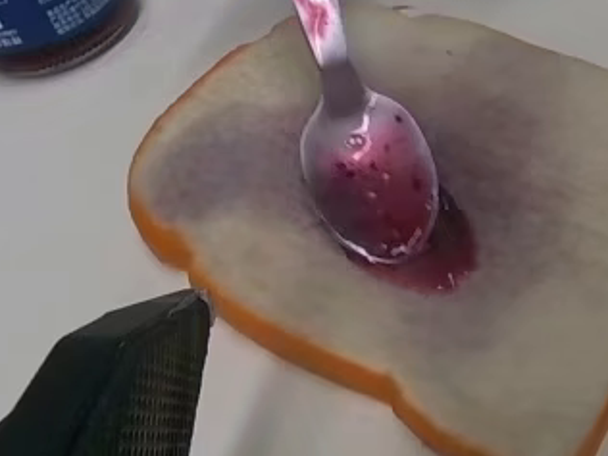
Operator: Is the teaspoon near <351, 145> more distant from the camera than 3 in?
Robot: yes
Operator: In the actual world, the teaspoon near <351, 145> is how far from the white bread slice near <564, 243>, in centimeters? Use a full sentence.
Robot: The direct distance between the teaspoon near <351, 145> and the white bread slice near <564, 243> works out to 4.9 cm.
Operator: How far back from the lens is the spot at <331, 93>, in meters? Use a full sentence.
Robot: From the lens, the spot at <331, 93> is about 0.167 m away.
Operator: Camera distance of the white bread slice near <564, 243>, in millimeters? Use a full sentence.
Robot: The white bread slice near <564, 243> sits 152 mm from the camera.
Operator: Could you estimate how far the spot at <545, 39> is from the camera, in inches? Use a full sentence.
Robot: Relative to the camera, the spot at <545, 39> sits at a depth of 8.2 in.
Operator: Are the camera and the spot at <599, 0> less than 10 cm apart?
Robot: no
